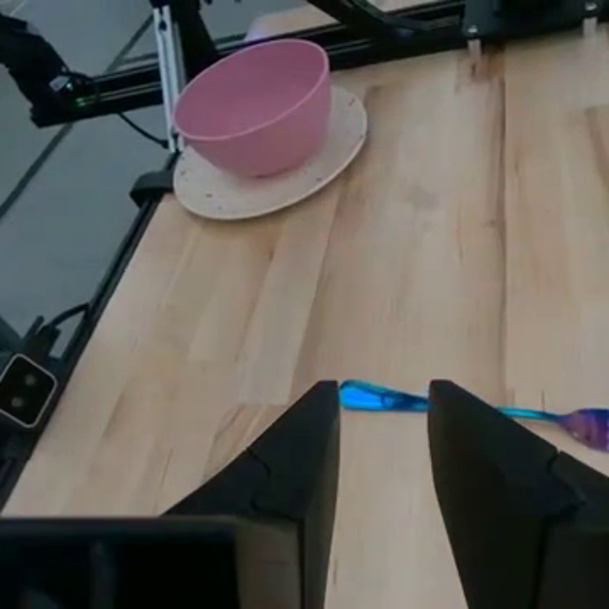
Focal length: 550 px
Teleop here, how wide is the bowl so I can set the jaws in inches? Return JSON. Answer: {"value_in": 5.5}
